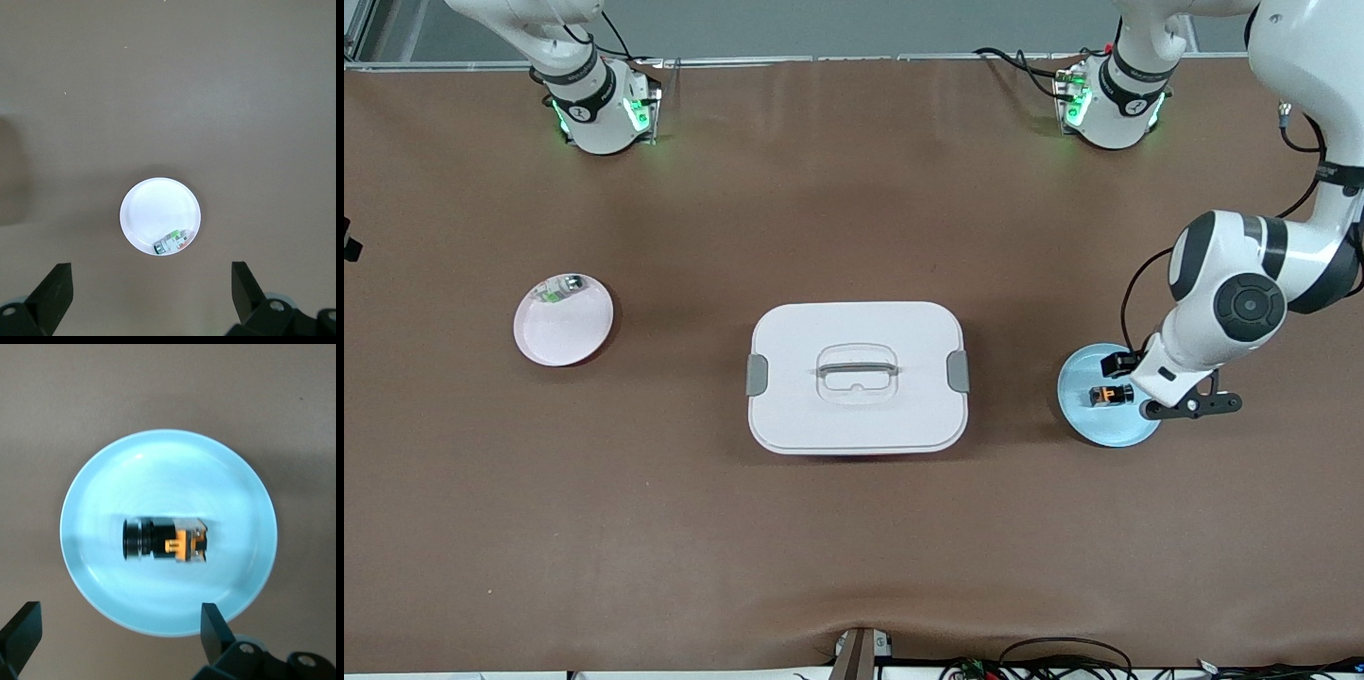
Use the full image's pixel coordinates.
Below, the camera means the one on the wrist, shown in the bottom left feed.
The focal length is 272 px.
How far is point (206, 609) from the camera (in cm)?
14.1
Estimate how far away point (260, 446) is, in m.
0.22
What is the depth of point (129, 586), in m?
0.26
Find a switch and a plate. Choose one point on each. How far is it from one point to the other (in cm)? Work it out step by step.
Switch: at (165, 541), depth ≈ 21.1 cm
Plate: at (122, 470), depth ≈ 23.6 cm
Difference across the image ≈ 6.8 cm
Depth difference = 23.6 - 21.1 = 2.5 cm
Straight-line distance = √(difference across the image² + depth difference²) = √(6.8² + 2.5²) = 7.2 cm
